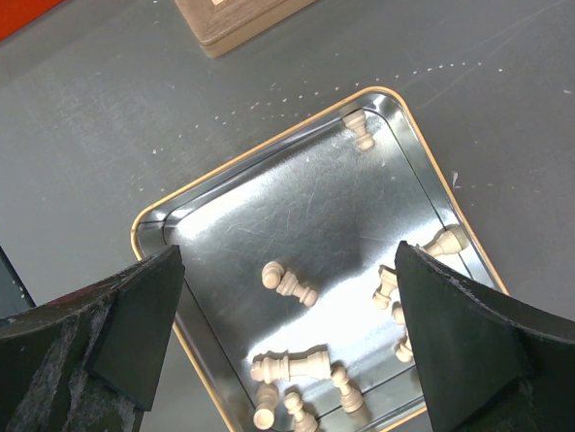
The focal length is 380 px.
Question: gripper to the tin tray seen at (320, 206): go left or go right?
Answer: right

Question: Given the gripper's current pointing direction, how far ahead of the fingertips is the chessboard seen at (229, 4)?
Answer: 18.6 centimetres

Question: Give me the side offset to the chessboard, measured from the fingertips.
Answer: left by 4.3 centimetres

